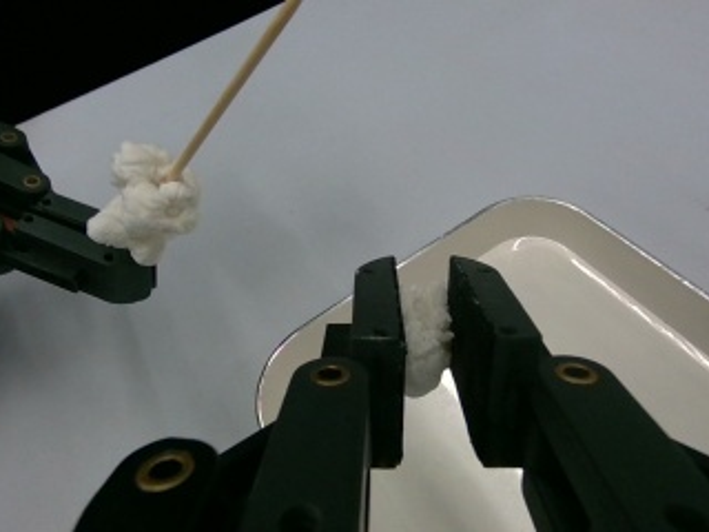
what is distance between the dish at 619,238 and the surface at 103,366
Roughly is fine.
0.23 m
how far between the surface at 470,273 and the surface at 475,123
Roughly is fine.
0.20 m
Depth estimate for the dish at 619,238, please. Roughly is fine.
0.18 m
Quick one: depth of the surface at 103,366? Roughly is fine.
0.23 m
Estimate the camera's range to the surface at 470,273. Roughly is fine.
0.09 m
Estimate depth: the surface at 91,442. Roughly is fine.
0.20 m
